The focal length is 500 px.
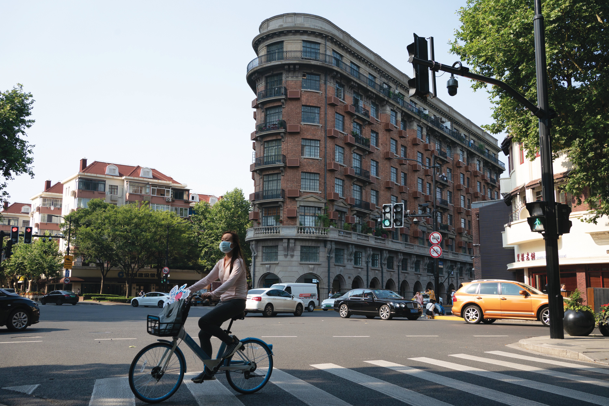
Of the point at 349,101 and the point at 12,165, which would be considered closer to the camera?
the point at 12,165

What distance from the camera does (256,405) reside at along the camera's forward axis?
5.51 metres

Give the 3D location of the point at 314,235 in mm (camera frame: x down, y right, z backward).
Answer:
(2794, 878, -43531)

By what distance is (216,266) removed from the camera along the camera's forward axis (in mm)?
6281

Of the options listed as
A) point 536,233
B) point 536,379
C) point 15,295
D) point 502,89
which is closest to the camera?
point 536,379

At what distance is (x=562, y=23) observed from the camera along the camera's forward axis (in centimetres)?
1681

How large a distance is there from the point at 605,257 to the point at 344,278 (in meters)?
25.0

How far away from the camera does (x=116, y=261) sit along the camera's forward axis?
5791 centimetres

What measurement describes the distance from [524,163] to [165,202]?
5806cm

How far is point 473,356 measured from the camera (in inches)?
381

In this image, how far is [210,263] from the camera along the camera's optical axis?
199 ft

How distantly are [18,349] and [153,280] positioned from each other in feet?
207

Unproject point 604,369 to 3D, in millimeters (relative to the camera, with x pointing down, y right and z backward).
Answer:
(2757, 4988, -8312)

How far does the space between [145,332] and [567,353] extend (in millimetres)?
10665

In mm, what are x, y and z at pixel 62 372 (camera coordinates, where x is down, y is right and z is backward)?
(2540, -3631, -7504)

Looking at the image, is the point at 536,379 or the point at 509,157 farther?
the point at 509,157

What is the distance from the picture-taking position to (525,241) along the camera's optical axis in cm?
2877

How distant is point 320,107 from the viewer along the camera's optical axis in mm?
46156

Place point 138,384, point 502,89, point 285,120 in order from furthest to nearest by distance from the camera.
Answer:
point 285,120 > point 502,89 > point 138,384

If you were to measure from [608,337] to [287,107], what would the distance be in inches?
1435

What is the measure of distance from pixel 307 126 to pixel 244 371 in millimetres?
40365

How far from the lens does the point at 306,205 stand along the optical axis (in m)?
44.8

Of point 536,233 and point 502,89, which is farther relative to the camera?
point 536,233
